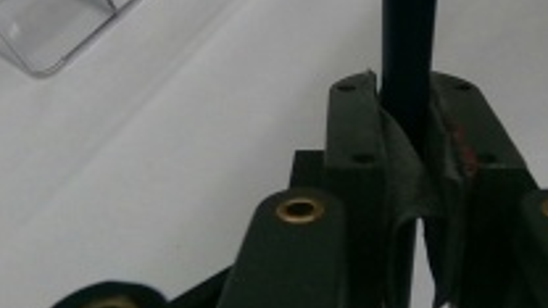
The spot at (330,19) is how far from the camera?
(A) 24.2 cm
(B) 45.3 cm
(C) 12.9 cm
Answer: A
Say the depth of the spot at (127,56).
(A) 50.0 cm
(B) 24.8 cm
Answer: B
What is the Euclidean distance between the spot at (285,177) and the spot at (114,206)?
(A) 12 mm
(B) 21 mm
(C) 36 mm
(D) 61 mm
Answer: D
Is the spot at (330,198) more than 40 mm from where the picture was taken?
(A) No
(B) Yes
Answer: B
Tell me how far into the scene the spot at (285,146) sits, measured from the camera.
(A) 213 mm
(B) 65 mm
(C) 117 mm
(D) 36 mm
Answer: A
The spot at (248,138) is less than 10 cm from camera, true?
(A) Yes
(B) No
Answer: B
